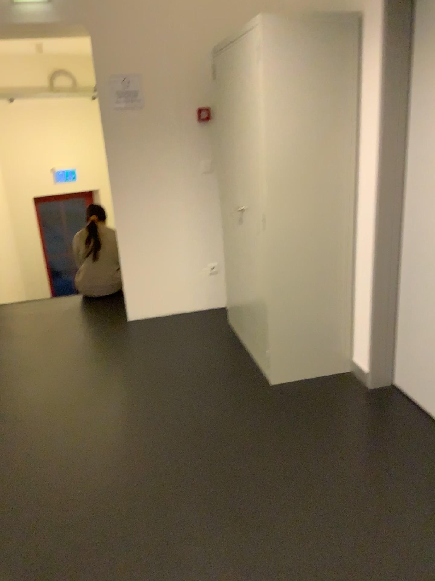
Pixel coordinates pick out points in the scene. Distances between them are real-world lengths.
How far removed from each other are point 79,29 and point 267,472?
299 cm

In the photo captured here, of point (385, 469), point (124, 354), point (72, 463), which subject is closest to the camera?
point (385, 469)

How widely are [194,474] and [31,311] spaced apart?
277 centimetres

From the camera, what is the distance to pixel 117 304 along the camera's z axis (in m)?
4.39

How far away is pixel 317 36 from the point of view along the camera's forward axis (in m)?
2.30

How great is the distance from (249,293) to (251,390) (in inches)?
22.2

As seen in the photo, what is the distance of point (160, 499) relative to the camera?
1.97m

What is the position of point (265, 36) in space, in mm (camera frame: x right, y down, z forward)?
(229, -1165, 2271)

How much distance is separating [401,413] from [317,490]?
0.74m

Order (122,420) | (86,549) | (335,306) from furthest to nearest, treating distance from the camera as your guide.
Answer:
1. (335,306)
2. (122,420)
3. (86,549)

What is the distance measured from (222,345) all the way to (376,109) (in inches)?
71.5

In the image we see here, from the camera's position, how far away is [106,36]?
326 centimetres

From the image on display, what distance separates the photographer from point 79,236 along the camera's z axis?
4.43 m

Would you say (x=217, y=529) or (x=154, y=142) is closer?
(x=217, y=529)

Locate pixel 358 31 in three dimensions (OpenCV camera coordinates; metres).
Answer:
(0.68, -1.22, 2.33)

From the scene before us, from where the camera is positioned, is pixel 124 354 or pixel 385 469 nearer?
pixel 385 469

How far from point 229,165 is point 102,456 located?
5.79 feet

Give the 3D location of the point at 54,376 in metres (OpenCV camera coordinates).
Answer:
(-1.02, 0.58, 3.05)

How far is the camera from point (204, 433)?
2.39 meters

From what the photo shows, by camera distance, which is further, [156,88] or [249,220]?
[156,88]

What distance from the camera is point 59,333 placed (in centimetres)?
374

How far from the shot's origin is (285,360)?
2.77 m

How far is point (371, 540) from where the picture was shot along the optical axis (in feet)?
5.66
